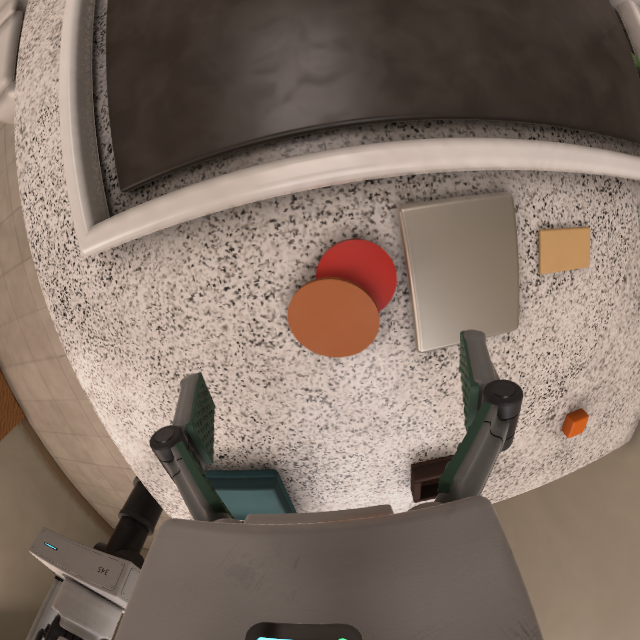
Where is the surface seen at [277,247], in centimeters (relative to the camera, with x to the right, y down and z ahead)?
(-3.2, -5.4, 21.9)

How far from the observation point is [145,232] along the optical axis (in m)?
0.184

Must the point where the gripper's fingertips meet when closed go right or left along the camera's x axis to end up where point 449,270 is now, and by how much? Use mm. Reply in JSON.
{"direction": "right", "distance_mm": 92}

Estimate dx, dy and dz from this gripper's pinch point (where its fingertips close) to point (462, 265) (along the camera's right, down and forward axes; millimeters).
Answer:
(103, -69, 54)

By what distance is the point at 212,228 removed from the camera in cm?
21.5

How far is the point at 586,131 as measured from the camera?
0.156m

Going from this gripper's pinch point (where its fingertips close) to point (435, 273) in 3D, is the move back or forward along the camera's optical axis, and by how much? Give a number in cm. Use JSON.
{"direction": "forward", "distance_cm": 5.7}

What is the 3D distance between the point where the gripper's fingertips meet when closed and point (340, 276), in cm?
8.4

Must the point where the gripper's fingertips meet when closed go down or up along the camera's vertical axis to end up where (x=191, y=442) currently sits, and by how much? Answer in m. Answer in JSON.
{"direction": "down", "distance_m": 0.025}

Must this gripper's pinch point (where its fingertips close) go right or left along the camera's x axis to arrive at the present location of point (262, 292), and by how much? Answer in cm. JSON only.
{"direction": "left", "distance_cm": 5.0}

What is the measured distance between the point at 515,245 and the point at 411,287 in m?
0.095

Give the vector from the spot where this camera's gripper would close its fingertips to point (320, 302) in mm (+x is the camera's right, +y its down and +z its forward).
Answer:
(-5, -41, 63)

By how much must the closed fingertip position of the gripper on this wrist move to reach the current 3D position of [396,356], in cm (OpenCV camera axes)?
(5.9, 0.3, 9.4)

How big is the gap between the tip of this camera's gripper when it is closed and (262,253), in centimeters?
11.3

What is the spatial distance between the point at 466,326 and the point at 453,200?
0.101 metres

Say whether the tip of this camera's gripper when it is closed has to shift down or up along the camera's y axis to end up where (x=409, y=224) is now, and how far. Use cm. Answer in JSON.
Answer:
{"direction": "up", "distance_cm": 9.6}

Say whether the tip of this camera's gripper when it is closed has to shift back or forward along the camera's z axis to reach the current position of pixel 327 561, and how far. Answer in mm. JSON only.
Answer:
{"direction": "back", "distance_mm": 113}

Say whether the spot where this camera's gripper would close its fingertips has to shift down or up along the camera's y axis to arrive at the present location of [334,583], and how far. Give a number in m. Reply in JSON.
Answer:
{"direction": "down", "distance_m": 0.018}

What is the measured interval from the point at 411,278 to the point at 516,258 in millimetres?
93

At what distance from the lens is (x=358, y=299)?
0.212m
